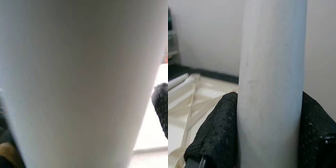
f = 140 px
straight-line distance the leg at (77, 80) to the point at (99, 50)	1.4 cm
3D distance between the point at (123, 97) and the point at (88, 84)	1.8 cm
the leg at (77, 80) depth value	5.6 cm
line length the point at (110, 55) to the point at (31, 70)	3.1 cm
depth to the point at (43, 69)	5.4 cm
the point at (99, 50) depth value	5.2 cm
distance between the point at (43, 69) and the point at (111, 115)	3.6 cm
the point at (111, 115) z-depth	6.5 cm
